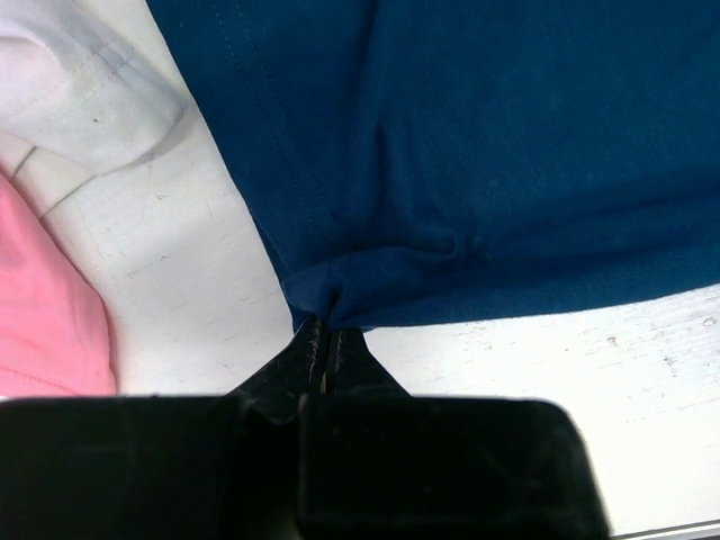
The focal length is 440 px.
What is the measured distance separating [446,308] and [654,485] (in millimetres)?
154

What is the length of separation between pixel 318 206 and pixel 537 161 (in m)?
0.076

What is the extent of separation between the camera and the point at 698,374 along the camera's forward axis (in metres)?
0.179

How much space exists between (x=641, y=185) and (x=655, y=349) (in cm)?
7.0

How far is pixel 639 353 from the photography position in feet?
0.579

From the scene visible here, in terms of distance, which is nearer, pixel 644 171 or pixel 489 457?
pixel 489 457

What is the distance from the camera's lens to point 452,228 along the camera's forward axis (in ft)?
0.519

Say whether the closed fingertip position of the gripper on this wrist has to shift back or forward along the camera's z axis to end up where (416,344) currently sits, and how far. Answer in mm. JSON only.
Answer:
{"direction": "forward", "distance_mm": 34}

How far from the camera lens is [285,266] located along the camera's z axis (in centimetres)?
16.8

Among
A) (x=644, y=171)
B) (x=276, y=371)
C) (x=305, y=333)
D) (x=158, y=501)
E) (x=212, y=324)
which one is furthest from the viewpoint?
(x=212, y=324)

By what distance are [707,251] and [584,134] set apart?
6.4 centimetres

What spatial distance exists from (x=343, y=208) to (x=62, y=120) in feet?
0.285

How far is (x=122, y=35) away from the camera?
5.20 inches

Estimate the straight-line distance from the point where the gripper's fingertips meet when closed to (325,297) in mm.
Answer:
10

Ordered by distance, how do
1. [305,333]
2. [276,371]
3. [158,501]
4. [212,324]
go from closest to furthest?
[158,501]
[276,371]
[305,333]
[212,324]

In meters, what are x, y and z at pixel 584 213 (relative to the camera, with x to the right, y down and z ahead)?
(0.082, -0.021, 0.154)

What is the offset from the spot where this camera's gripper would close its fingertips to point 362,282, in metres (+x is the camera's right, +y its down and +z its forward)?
(0.009, -0.014, 0.007)

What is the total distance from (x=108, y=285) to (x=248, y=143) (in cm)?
8.8

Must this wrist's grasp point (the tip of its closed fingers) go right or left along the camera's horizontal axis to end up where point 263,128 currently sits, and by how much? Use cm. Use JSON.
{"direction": "left", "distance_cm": 2.4}

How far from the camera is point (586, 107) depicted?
138 millimetres

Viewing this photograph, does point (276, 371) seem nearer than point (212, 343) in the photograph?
Yes

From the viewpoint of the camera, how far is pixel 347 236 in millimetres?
163

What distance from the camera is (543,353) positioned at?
181 millimetres

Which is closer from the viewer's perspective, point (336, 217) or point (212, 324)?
point (336, 217)

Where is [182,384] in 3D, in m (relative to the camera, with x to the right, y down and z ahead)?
(-0.079, 0.052, 0.207)

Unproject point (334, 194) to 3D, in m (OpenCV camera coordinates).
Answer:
(-0.006, -0.029, 0.157)

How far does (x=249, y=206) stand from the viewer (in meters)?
0.157
